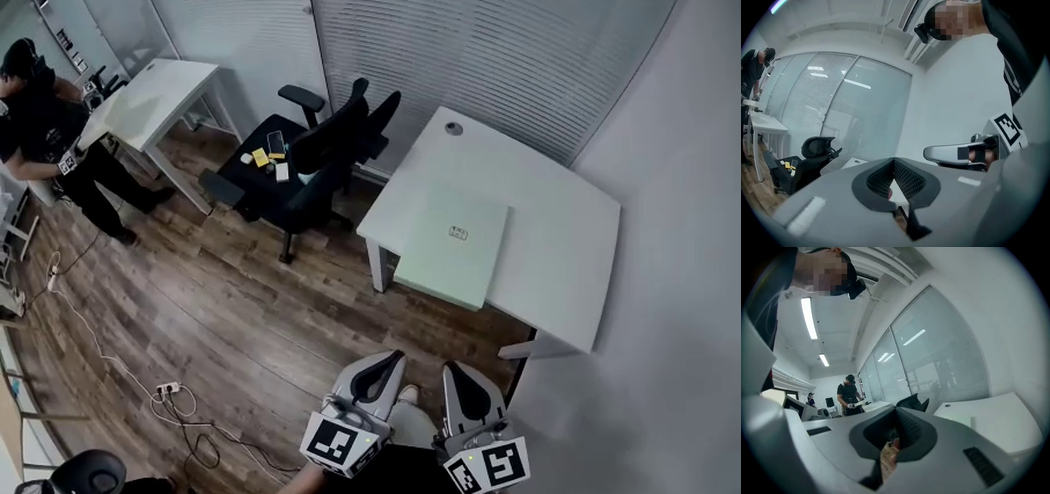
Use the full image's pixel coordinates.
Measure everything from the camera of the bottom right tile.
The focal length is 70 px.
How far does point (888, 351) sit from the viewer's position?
154.4 centimetres

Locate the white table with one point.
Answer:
(992,418)

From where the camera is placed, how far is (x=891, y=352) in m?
1.483

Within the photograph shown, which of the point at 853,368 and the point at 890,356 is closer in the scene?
the point at 890,356

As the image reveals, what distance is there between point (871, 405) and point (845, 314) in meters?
2.890

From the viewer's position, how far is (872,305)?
171.2 cm

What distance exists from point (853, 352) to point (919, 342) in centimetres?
381.7

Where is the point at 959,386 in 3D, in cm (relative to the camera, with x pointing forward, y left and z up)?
(64.0, -69.4, -17.8)

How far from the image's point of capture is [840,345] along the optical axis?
2859 mm

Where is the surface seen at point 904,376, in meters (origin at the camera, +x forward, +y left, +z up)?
(1.276, -0.155, -0.108)

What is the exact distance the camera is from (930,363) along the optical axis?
88.3cm

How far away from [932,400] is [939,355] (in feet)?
2.012

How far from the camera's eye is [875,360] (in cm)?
209.8

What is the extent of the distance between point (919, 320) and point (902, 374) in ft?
2.995

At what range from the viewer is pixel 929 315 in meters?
0.773

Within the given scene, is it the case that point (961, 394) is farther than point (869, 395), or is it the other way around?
point (869, 395)

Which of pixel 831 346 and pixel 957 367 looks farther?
pixel 831 346

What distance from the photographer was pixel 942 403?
0.799 metres
